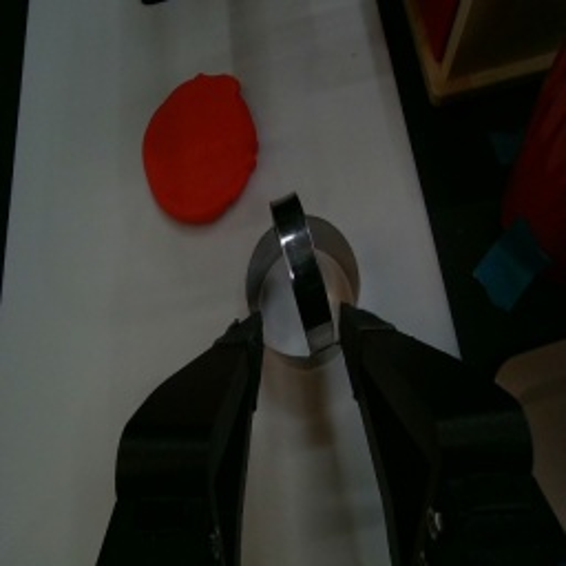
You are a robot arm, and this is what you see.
What is the depth value of the white cutting board at (98, 310)? A rough figure will do.
20 centimeters
What is the depth value of pixel (414, 184)? A rough figure will do.
20 centimeters
What is the depth value of pixel (374, 135)? A rough figure will do.
21 centimeters
What is the depth value of pixel (91, 155)? A rough figure will do.
23 centimeters
